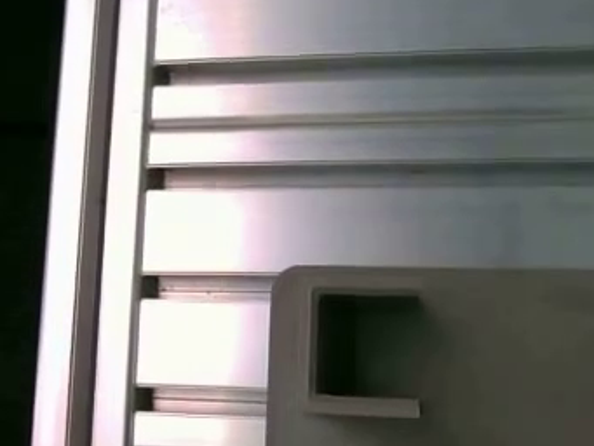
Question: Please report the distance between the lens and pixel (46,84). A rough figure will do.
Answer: approx. 109cm

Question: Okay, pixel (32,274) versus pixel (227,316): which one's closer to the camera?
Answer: pixel (227,316)

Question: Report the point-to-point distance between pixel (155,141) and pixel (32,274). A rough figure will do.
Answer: approx. 86cm

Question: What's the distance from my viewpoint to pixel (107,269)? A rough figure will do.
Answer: approx. 24cm

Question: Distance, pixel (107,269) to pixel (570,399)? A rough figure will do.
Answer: approx. 16cm

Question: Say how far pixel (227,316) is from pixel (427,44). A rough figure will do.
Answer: approx. 12cm

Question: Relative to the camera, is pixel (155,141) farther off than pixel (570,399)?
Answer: yes

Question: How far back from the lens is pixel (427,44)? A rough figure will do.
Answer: approx. 25cm

